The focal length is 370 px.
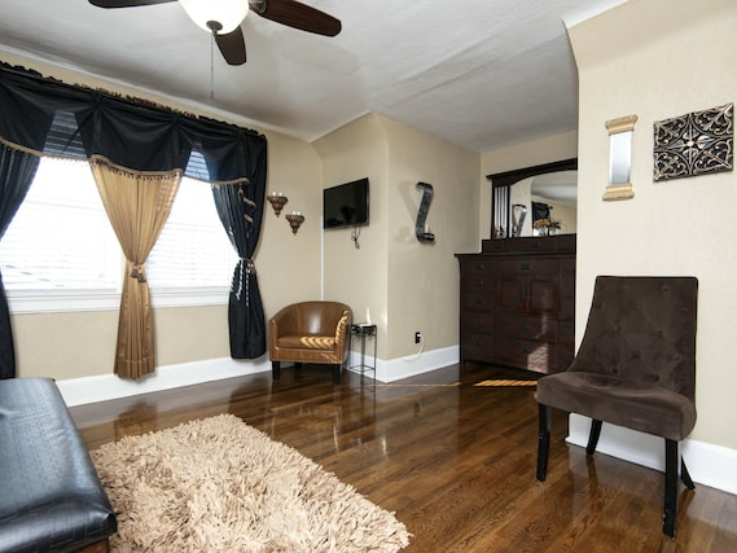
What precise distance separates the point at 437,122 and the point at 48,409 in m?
3.69

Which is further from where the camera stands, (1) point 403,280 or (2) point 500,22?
(1) point 403,280

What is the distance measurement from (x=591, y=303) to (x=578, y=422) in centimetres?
78

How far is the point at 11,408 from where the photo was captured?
161 cm

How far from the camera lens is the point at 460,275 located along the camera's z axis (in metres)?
4.48

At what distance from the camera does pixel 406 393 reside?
337 centimetres

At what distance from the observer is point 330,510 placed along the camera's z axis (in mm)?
1649

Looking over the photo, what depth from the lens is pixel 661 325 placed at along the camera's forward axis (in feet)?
6.27

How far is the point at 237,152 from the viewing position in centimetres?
371

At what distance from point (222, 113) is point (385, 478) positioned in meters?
3.56

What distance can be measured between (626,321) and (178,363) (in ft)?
11.8

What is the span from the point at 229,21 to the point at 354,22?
956 mm

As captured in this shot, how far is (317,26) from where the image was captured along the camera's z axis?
189 cm

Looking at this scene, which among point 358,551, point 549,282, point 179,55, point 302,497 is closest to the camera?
point 358,551

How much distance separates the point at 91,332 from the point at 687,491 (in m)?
4.13

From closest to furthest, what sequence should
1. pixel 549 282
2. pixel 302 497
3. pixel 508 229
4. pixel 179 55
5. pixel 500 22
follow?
pixel 302 497, pixel 500 22, pixel 179 55, pixel 549 282, pixel 508 229

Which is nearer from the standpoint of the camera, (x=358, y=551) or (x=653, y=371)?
(x=358, y=551)

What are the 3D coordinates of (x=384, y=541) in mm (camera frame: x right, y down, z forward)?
(65, 1053, 1473)

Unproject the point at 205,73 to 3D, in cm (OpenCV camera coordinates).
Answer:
(-129, -162, 300)

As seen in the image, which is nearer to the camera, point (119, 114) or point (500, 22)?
point (500, 22)

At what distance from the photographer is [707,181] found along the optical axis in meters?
1.90

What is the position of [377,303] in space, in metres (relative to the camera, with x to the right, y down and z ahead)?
(0.10, 0.28, 3.86)

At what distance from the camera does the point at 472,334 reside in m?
4.32
